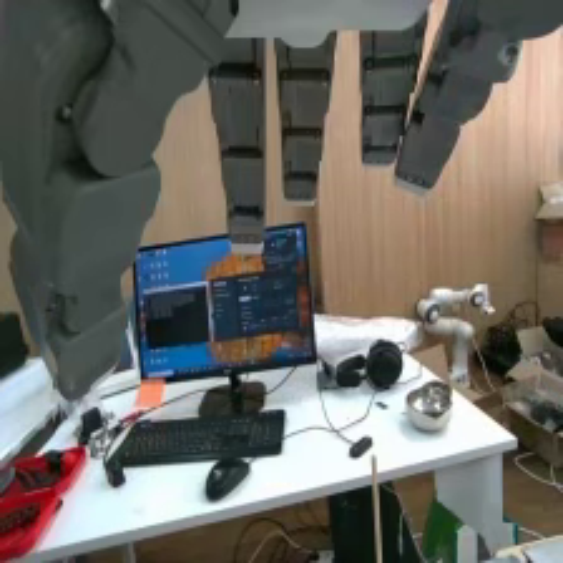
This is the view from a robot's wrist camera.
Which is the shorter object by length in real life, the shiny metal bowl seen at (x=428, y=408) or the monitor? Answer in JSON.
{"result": "shiny metal bowl"}

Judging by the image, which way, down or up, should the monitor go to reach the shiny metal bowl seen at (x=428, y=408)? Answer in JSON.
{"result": "down"}

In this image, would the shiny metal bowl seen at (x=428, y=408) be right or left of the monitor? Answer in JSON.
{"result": "right"}

